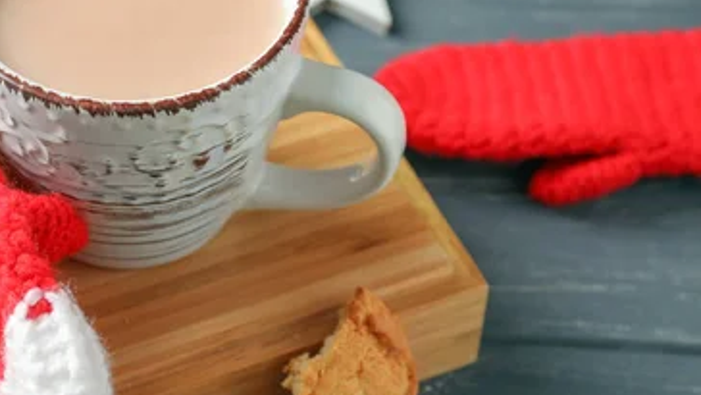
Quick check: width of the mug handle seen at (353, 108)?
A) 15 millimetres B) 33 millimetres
B
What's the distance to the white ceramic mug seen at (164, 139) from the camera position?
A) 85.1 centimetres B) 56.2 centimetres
B
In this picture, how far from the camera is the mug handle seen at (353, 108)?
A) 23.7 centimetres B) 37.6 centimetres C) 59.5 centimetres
C
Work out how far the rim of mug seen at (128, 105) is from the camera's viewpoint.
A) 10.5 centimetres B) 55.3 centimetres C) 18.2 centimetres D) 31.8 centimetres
B
